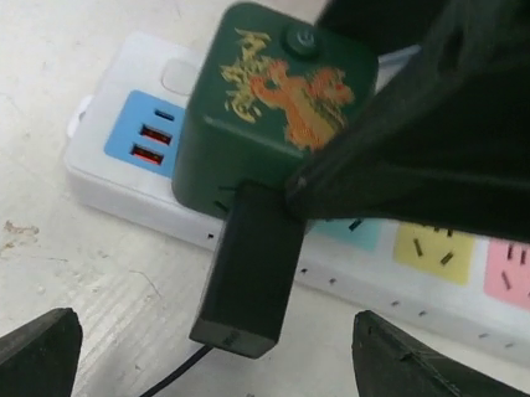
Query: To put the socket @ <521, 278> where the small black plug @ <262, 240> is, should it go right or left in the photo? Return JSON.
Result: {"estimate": "left"}
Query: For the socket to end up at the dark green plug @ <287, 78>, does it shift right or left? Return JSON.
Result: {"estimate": "left"}
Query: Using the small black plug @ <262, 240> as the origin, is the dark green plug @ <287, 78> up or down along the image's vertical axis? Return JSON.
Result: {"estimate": "up"}
